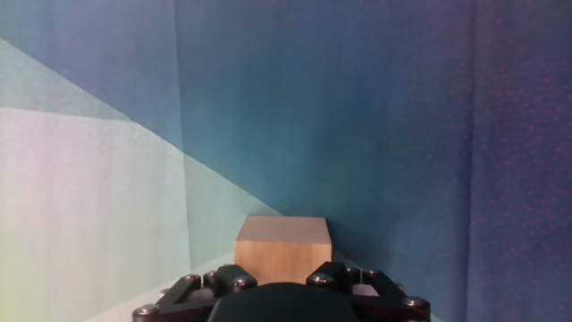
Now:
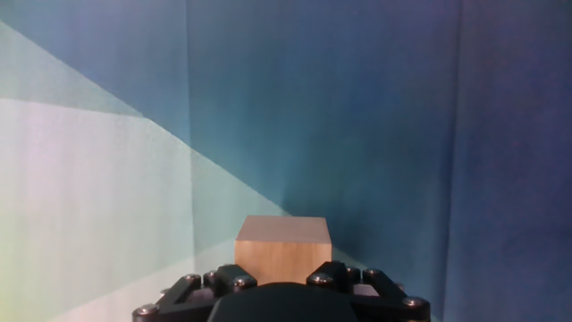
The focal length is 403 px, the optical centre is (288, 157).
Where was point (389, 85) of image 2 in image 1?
[396, 77]
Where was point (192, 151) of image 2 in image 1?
[185, 156]
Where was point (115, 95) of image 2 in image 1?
[99, 97]
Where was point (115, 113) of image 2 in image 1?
[99, 117]
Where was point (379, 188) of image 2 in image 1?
[389, 189]
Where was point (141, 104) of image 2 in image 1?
[127, 106]
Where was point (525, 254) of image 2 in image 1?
[548, 254]
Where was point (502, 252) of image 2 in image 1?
[524, 254]
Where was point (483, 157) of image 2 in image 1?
[501, 152]
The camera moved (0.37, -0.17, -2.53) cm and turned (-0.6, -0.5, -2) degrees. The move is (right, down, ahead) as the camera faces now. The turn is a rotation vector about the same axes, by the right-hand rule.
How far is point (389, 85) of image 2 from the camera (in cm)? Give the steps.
Match in image 1: (396, 77)
Lens distortion: small
Without the rotation = (396, 77) rotated by (0.6, 0.5, 2) degrees = (403, 76)
Shift in x = 403 - 389 = 14 px
Pixels from centre = 403 - 288 = 115 px
Depth = (focal length * move right - pixels from centre * move ahead) / shift = (403 * 0.37 - 115 * (-2.53)) / 14 = (149.11 - (-290.95)) / 14 = 440.06 / 14 = 31.4 cm
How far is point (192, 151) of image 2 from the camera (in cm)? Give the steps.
Match in image 1: (185, 156)
Lens distortion: small
Without the rotation = (185, 156) rotated by (0.6, 0.5, 2) degrees = (189, 148)
Shift in x = 189 - 192 = -3 px, too small to triangulate
Depth ≈ 31.8 cm
